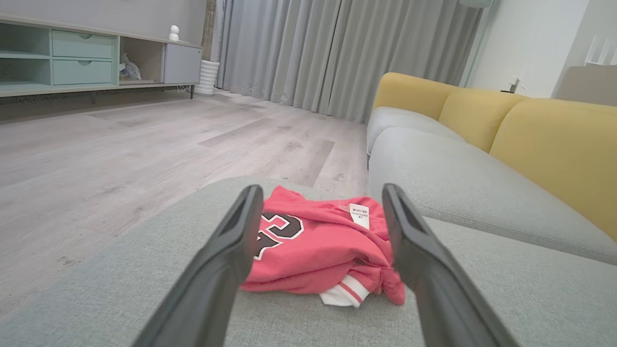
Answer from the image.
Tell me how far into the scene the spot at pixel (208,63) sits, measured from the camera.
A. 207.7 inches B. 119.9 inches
B
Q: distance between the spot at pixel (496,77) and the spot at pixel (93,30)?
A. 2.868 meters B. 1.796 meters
A
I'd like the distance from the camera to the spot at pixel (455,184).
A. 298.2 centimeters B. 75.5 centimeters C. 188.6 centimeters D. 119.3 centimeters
B
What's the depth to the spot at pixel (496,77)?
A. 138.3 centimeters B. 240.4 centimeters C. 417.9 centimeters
B
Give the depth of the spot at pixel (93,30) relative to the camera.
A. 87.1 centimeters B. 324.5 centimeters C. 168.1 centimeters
C
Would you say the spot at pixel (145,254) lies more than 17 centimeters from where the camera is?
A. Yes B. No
A
